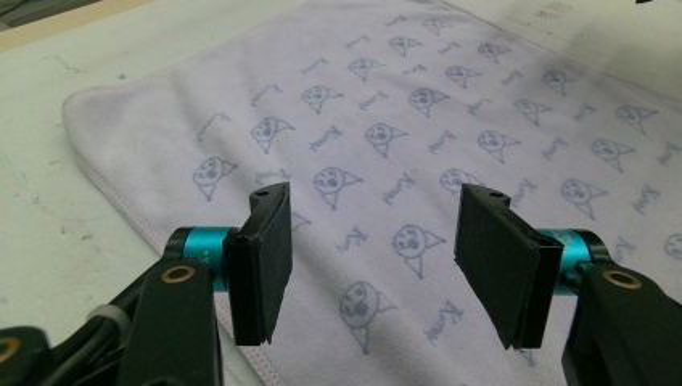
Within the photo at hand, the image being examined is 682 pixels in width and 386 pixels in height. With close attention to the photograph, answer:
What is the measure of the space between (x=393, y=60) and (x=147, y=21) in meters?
0.226

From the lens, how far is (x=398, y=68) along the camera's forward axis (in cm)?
29.2

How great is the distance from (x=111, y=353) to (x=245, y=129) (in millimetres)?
193

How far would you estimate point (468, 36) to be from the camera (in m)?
0.332

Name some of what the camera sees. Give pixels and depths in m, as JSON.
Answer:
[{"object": "towel", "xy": [402, 103], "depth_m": 0.265}]

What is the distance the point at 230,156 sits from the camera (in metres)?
0.222

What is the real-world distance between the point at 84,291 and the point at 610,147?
0.336 metres

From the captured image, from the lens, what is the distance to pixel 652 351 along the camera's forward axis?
0.052m

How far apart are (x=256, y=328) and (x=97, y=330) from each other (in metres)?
0.029

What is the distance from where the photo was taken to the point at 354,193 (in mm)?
210

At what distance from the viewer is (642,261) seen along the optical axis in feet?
0.633

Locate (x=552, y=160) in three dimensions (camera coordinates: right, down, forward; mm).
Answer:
(144, -23, 237)

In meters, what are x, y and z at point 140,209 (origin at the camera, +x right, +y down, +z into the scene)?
(-0.113, 0.009, 0.195)

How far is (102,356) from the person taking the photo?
59mm

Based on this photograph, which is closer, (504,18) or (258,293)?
(258,293)

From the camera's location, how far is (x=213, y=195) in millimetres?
204

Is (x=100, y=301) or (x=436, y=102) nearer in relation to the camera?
(x=100, y=301)

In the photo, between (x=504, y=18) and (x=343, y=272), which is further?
(x=504, y=18)
